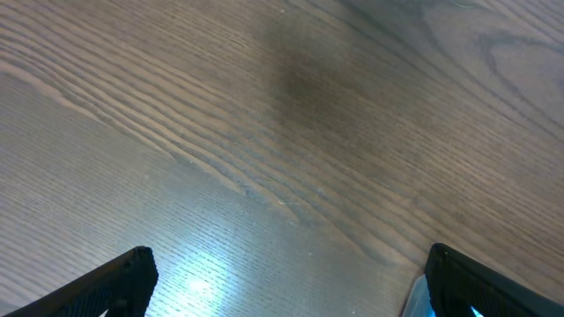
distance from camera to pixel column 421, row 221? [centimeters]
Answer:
I'd say 28.8 centimeters.
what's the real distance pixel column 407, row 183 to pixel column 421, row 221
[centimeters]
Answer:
Roughly 4.1 centimeters.
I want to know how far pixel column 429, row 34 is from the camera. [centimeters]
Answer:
29.6 centimeters.
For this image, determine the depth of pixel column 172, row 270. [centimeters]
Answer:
Close to 27.8 centimeters.
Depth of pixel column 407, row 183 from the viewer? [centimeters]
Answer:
Close to 28.9 centimeters.
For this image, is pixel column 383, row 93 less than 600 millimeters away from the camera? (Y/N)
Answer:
Y
